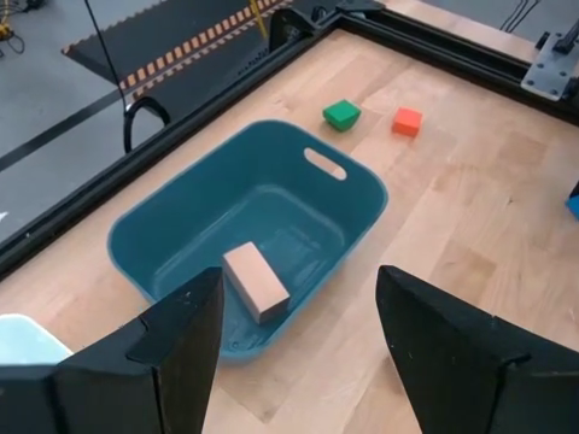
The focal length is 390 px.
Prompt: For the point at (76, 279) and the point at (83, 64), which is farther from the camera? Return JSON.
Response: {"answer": "point at (83, 64)"}

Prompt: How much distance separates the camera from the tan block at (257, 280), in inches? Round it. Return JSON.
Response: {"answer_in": 13}

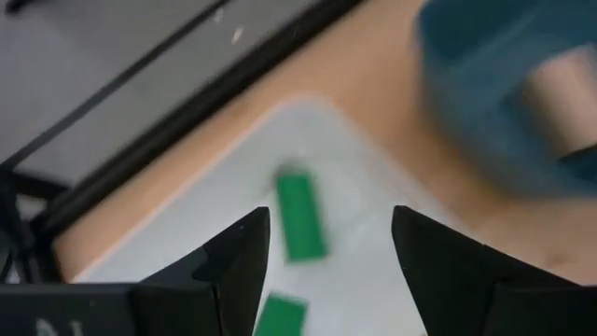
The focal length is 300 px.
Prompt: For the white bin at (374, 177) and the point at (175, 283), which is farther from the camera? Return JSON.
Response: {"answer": "white bin at (374, 177)"}

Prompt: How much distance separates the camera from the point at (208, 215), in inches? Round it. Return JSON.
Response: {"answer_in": 9}

